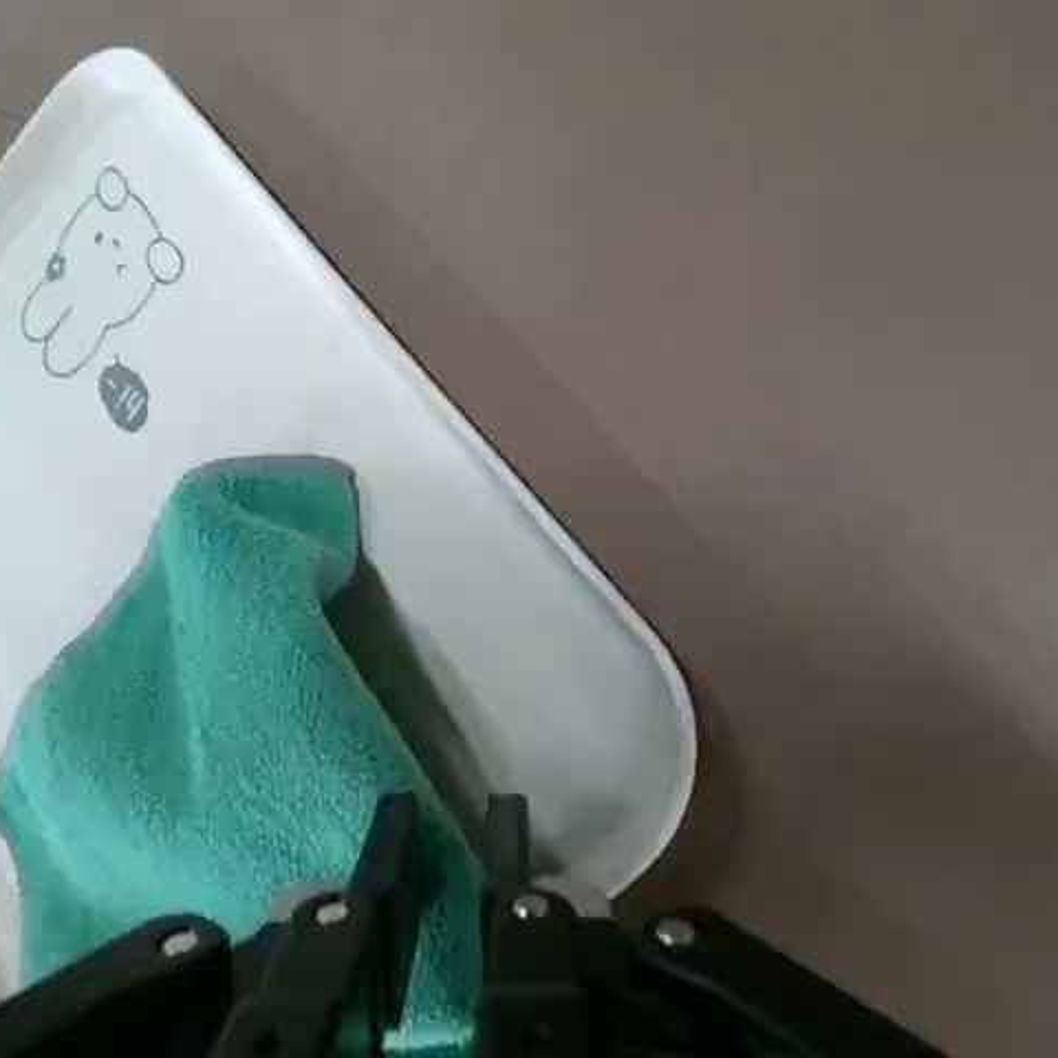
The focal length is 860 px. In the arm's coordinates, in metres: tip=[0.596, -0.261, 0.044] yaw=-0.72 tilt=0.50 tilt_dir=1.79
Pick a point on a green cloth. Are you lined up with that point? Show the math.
Green cloth: at (212, 728)
Going straight down, the gripper lands at: (535, 804)
Gap right in the image ~ -0.058 m
Gap up in the image ~ 0.017 m
Image right, in the arm's axes = (cos(yaw), sin(yaw)) = (cos(-0.72), sin(-0.72)) = (0.752, -0.659)
Image up, in the arm's axes = (-sin(yaw), cos(yaw)) = (0.659, 0.752)
Move = gap right * image right + gap up * image up = -0.058 * (0.752, -0.659) + 0.017 * (0.659, 0.752) = (-0.032, 0.051) m
Target = tip + move = (0.596, -0.261) + (-0.032, 0.051) = (0.564, -0.210) m
Distance to move = sqrt((-0.032)**2 + 0.051**2) = 0.060 m
Lined up (within 0.02 m)? 0.060 >= 0.02, so no
